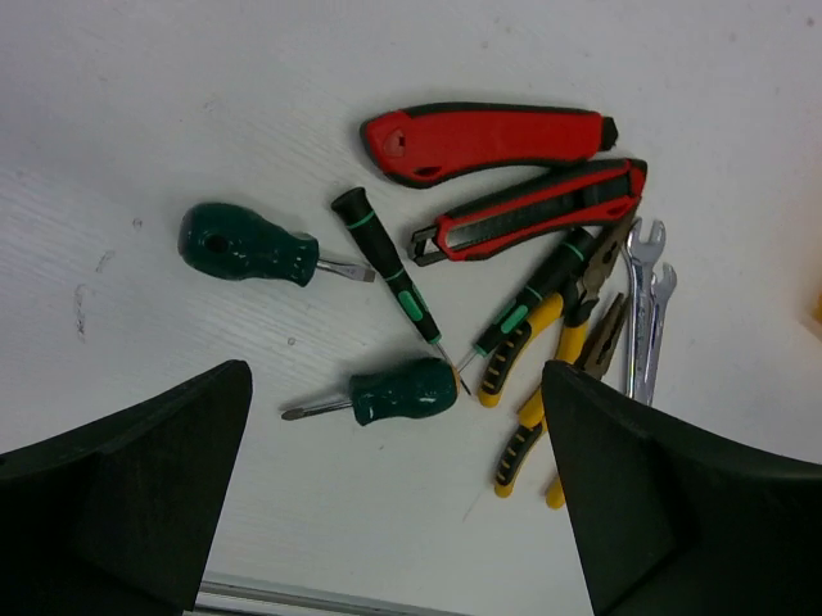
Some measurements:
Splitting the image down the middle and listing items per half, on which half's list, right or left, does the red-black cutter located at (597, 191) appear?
right
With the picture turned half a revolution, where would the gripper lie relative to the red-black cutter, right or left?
right
